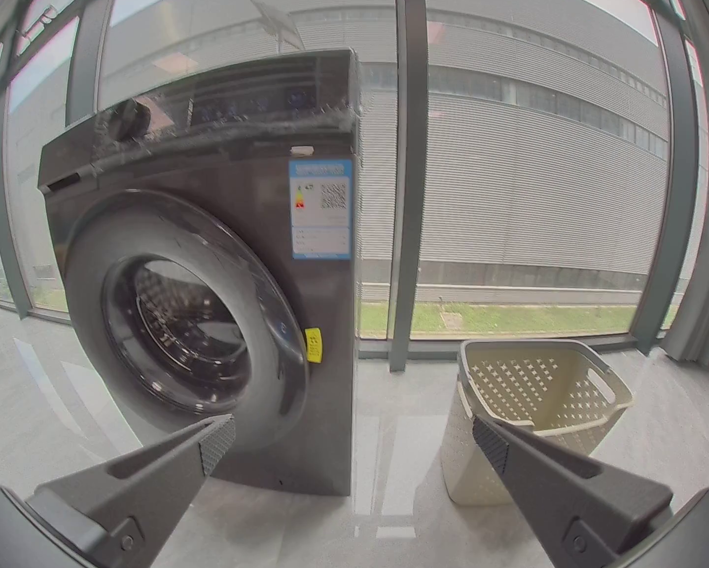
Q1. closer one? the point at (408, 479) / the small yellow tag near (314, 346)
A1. the small yellow tag near (314, 346)

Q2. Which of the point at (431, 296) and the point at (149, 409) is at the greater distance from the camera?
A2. the point at (431, 296)

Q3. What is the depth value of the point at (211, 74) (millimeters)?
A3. ~221 mm

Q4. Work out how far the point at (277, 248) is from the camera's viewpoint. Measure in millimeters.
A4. ~291 mm

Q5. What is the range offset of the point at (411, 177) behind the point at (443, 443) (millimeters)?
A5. ~135 mm

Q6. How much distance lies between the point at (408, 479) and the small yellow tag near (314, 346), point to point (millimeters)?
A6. ~522 mm

